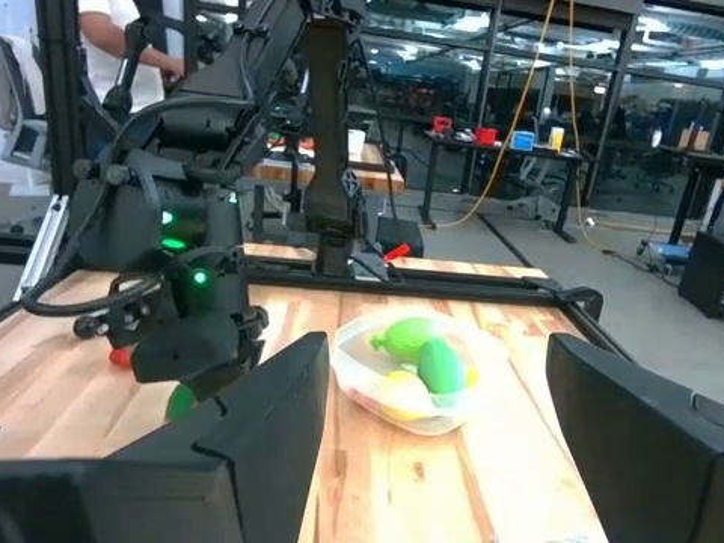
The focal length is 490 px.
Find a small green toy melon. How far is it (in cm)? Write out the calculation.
Position in the image: (404, 337)
Endpoints: (390, 355), (420, 317)
Span in the image = √((420 - 390)² + (355 - 317)²) = 48 px
Actual span ≈ 5.4 cm
Depth = focal length × actual span / span in the image = 490 × 5.4 / 48 = 55.1 cm
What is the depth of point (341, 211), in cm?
68.9
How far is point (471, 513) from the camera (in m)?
0.375
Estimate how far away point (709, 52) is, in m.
4.395
